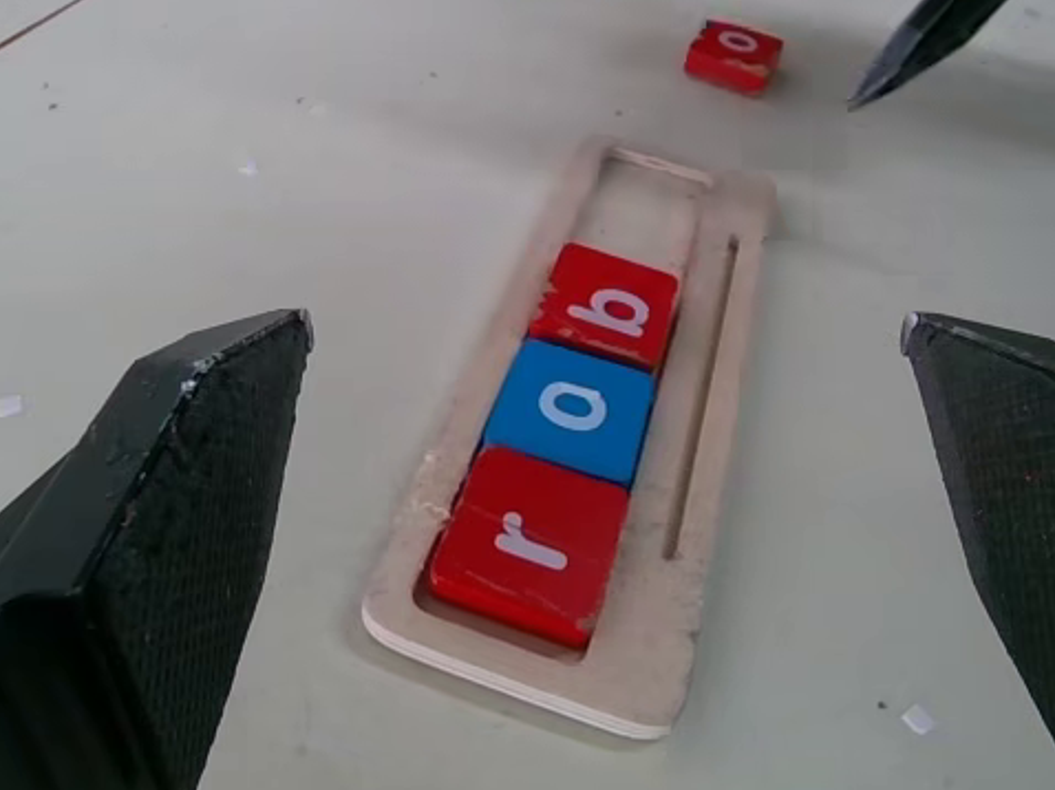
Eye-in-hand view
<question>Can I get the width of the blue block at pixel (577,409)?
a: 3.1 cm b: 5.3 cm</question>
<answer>a</answer>
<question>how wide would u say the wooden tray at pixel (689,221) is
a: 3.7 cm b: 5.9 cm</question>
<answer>b</answer>
